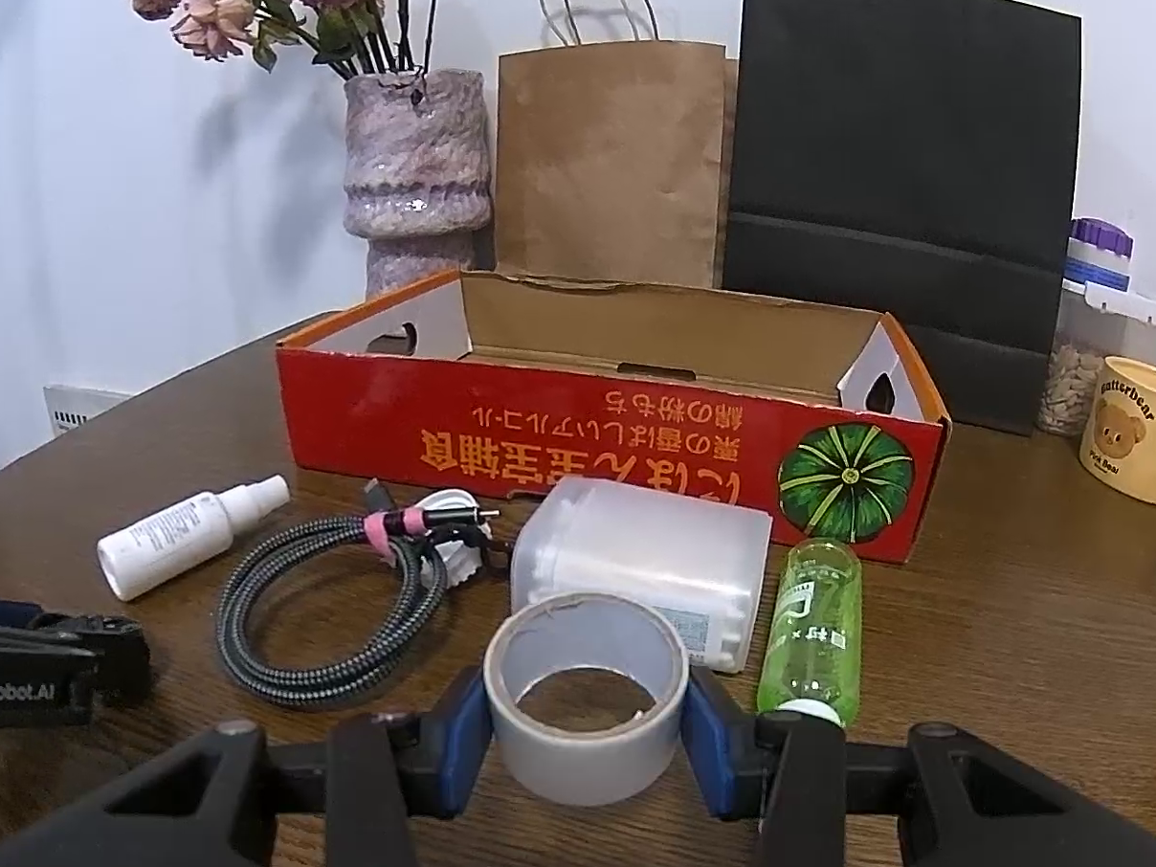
The black paper bag at pixel (x=907, y=123) is the target. Which way does the yellow bear mug at pixel (x=1151, y=422) have to move in the image to reach it, right or left? left
Across the image, toward the yellow bear mug at pixel (x=1151, y=422), which way does the green bottle at pixel (x=811, y=668) need to go? Left or right? right
Locate the grey tape roll at pixel (x=572, y=629) first; is the yellow bear mug at pixel (x=1151, y=422) on its left or right side in the image? right
